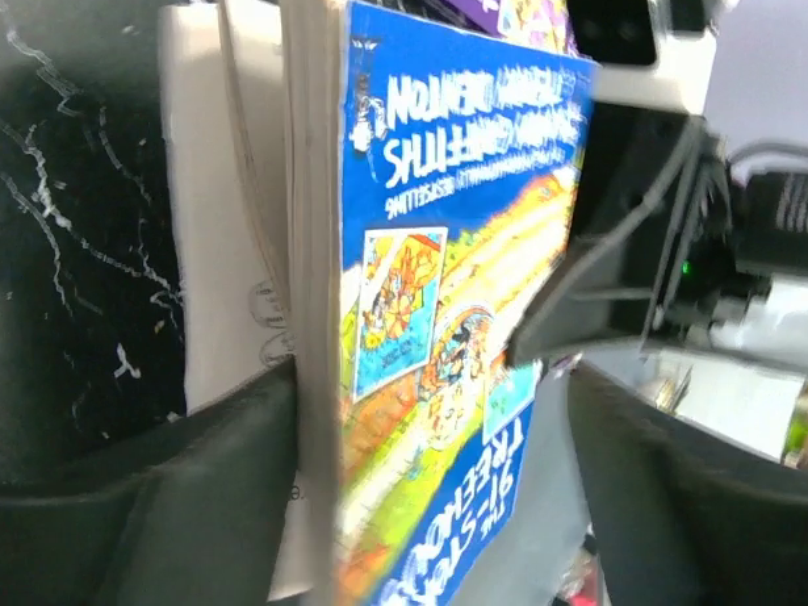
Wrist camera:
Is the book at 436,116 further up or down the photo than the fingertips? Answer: up
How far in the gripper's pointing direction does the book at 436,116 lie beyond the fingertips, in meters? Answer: 0.037
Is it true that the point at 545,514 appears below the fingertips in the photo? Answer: yes
